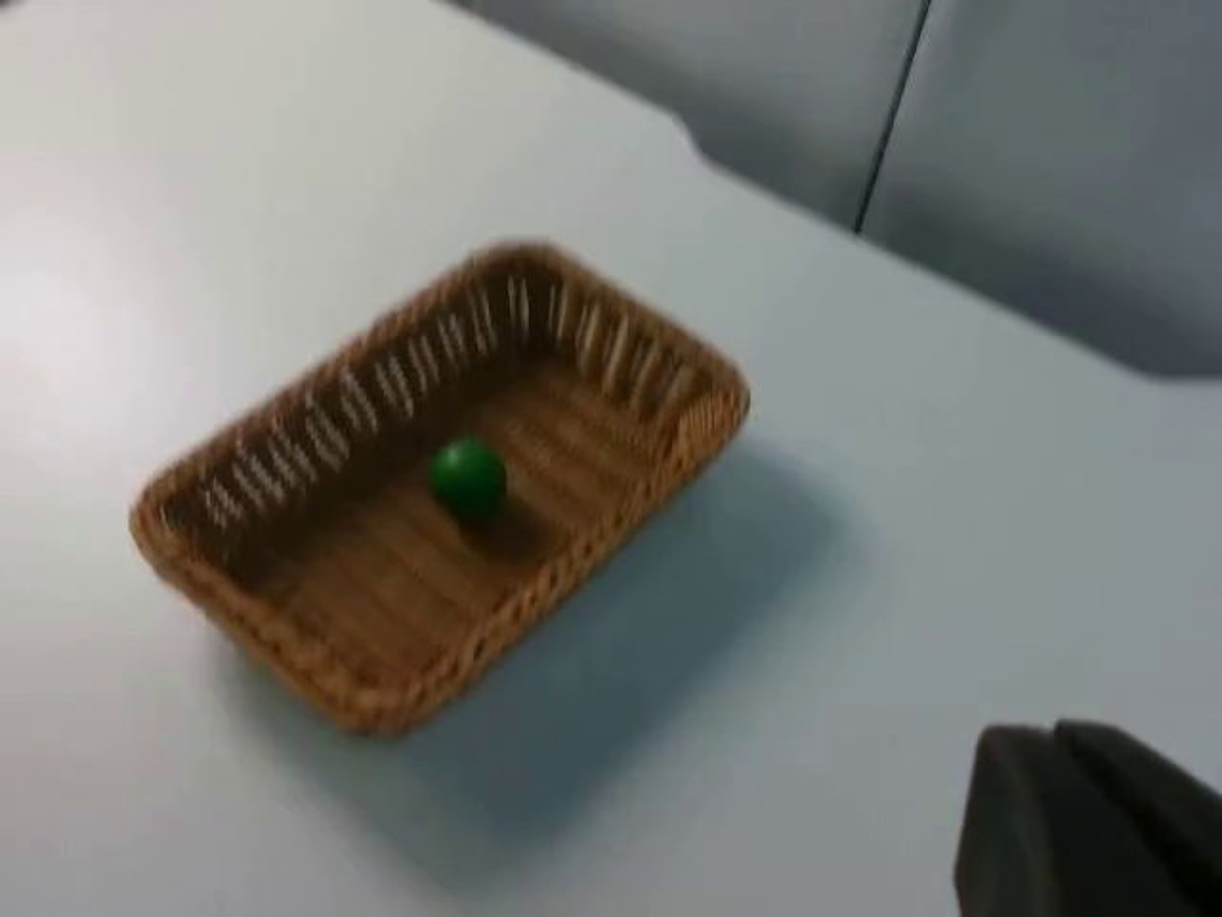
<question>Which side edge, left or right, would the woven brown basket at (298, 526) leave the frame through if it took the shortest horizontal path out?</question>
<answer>left</answer>
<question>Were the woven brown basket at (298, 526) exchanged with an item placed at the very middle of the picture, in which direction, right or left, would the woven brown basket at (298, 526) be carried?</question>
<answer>right</answer>
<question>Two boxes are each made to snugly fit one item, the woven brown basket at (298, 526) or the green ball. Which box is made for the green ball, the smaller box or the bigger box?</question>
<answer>the smaller box</answer>
